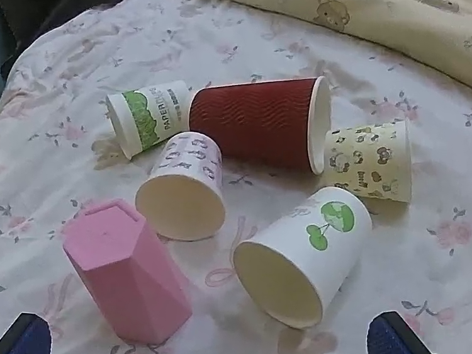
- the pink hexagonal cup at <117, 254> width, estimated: 5.4 cm
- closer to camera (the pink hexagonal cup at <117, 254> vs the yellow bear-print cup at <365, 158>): the pink hexagonal cup
